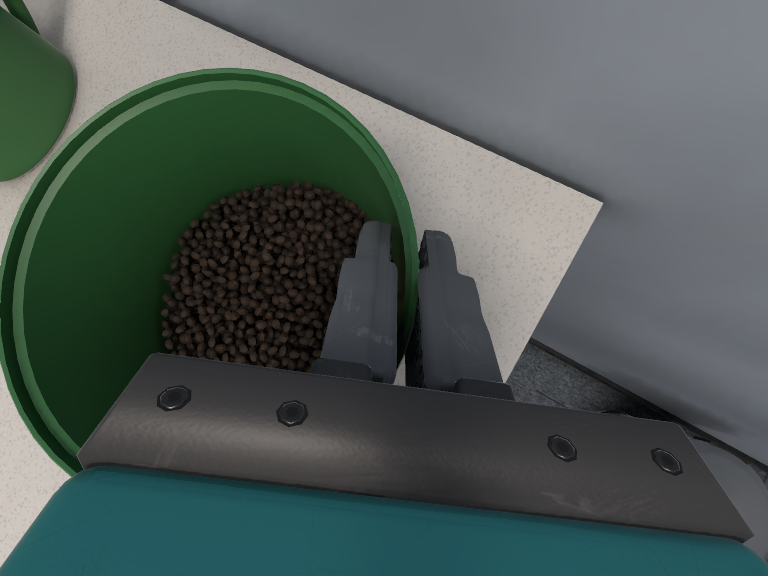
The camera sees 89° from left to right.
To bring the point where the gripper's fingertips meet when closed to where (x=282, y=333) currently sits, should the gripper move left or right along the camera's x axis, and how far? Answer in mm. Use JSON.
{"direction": "left", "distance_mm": 57}

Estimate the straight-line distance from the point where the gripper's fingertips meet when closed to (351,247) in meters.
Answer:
0.05

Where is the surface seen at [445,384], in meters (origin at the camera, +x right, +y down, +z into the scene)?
(0.013, 0.021, 0.084)

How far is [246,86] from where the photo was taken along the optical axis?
0.14 metres

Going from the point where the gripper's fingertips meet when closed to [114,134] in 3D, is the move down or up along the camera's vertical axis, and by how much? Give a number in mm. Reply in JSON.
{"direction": "up", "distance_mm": 48}

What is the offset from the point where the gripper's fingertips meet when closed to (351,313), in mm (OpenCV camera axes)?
(-15, 18, -56)

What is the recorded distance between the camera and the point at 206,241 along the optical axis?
0.21 m

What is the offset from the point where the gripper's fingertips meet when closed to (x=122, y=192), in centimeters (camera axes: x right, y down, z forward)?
(-12.0, -3.0, 1.8)

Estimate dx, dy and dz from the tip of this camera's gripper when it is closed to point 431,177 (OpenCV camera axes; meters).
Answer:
(0.029, -0.072, 0.145)

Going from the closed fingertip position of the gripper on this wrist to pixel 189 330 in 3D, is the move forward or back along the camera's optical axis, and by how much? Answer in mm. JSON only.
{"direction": "forward", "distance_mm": 50}

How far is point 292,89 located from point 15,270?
12.2 centimetres

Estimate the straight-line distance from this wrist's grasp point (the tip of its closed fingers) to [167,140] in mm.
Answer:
111

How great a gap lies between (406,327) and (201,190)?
0.14 meters

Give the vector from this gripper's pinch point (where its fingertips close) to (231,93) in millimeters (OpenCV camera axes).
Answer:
(-65, -62, -4)

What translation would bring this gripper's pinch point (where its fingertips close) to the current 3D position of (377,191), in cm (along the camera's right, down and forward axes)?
(-0.9, -2.6, -0.1)

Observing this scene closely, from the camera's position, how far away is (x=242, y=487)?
50 mm

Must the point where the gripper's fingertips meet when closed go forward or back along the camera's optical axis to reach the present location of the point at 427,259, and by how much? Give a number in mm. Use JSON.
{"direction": "back", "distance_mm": 25}

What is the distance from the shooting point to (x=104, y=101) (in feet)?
1.15

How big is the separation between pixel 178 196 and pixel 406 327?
0.14 metres

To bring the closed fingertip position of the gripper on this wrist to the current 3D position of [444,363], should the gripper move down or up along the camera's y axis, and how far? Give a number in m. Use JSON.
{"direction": "down", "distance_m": 0.029}
